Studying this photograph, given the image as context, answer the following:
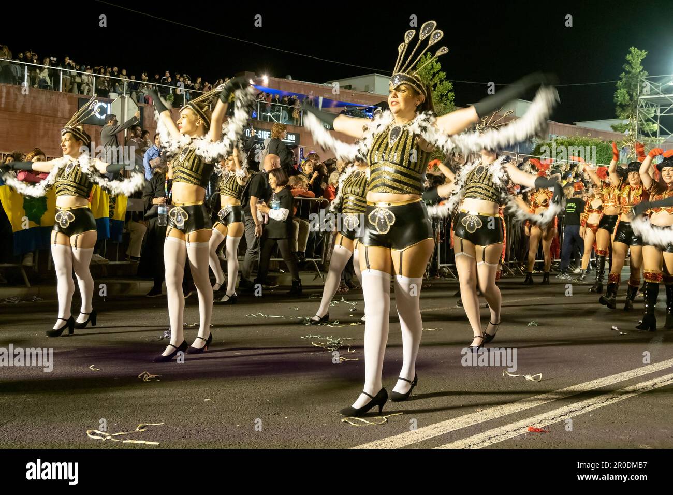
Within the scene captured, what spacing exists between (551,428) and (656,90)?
3954 cm

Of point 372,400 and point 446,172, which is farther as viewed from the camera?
point 446,172

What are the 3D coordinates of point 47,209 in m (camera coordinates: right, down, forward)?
(-4.59, -0.60, 10.94)

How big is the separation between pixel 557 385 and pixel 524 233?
1310cm

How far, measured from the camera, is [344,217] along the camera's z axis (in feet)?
27.5

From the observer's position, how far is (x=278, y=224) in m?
11.3

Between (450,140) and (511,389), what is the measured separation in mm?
2150

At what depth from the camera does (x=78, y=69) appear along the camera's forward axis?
23.4m

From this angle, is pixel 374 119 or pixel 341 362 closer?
pixel 374 119

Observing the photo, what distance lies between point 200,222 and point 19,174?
605cm

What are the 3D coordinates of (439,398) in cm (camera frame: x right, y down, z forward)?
(77, 113, 516)

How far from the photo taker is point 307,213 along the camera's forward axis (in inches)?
560

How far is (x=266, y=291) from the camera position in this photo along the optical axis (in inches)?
489

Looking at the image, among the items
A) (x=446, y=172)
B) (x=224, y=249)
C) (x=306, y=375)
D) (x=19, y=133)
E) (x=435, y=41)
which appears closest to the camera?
(x=435, y=41)

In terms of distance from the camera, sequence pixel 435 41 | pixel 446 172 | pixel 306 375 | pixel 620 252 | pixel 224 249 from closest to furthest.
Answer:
pixel 435 41
pixel 306 375
pixel 446 172
pixel 620 252
pixel 224 249

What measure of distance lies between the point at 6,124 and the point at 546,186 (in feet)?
77.0

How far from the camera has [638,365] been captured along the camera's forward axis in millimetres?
6664

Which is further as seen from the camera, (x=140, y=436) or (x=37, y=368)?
(x=37, y=368)

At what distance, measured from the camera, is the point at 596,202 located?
15094 millimetres

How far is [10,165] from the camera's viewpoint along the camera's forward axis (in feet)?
26.0

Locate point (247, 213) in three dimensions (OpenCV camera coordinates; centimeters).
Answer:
(-157, -60, 1212)

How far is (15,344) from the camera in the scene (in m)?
6.91
